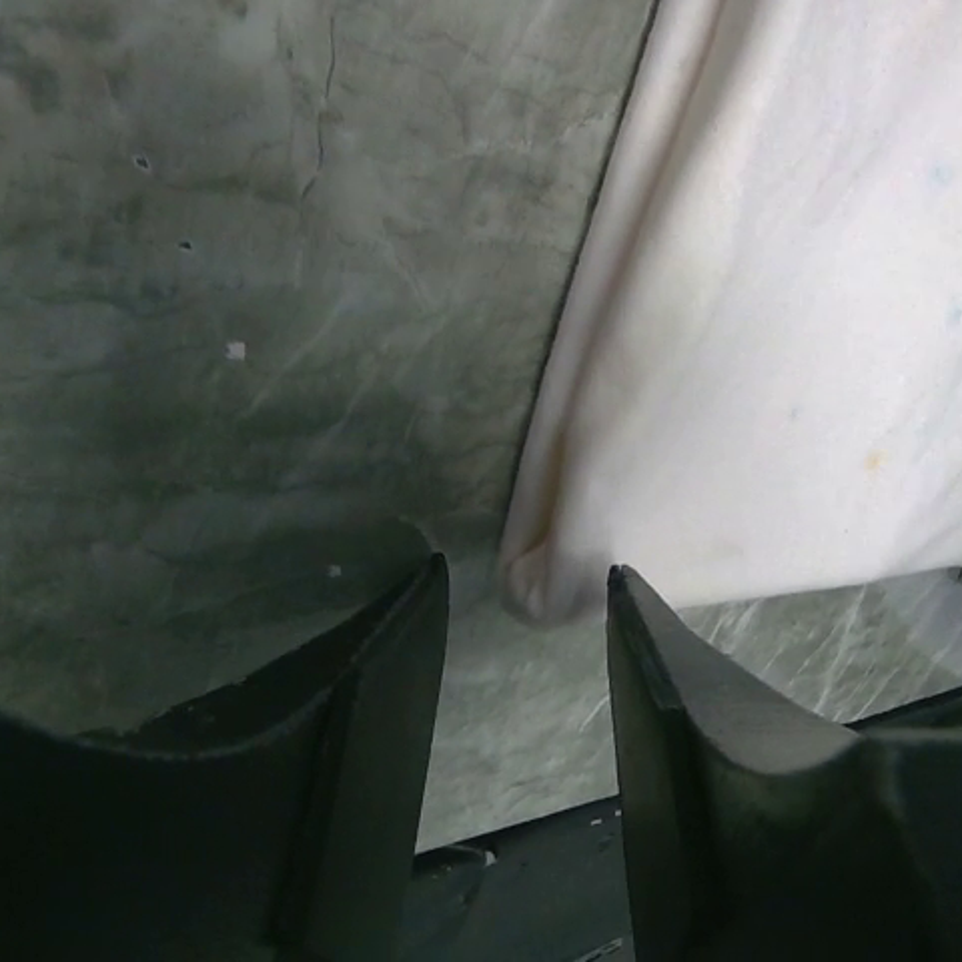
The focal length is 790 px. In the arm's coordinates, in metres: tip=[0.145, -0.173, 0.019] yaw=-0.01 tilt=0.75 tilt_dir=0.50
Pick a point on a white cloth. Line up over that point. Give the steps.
White cloth: at (886, 229)
Spot straight below the gripper: (495, 554)
Error right in the image ≈ 0.090 m
Error up in the image ≈ 0.054 m
Image right, in the arm's axes = (cos(yaw), sin(yaw)) = (cos(-0.01), sin(-0.01)) = (1.000, -0.010)
Image up, in the arm's axes = (-sin(yaw), cos(yaw)) = (0.010, 1.000)
Move = error right · image right + error up · image up = 0.090 · (1.000, -0.010) + 0.054 · (0.010, 1.000) = (0.091, 0.053) m
New position = tip + move = (0.145, -0.173) + (0.091, 0.053) = (0.236, -0.120) m
Length of the move = √(0.091² + 0.053²) = 0.105 m
Already lined up (within 0.02 m)? 0.105 ≥ 0.02, so no
